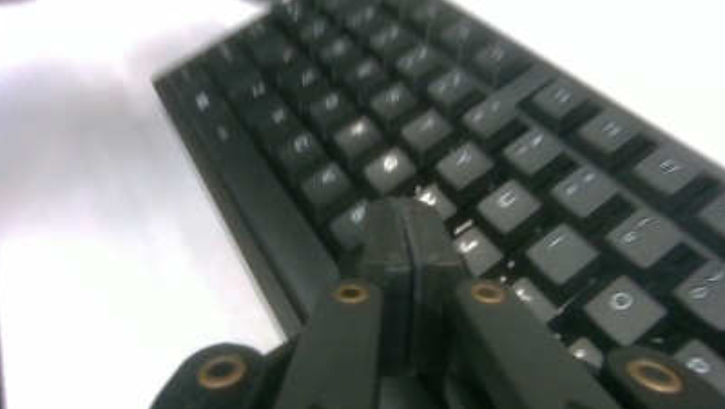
Query: Out of point <647, 290> and point <158, 85>, which is closer in?
Result: Point <647, 290>.
Query: How much farther from the viewer is point <84, 140> than point <472, 69>?
Result: 1.8 inches.
Query: How distant is point <352, 22> from point <84, 140>?
Result: 5.6 inches.
Query: What distance is point <457, 286> from the camera at?
Result: 2.8 inches.
Query: Checking: how far is point <106, 199> from my camera right now?
Result: 6.7 inches.
Query: Distance between point <472, 69> and point <158, 85> please
Result: 5.5 inches.
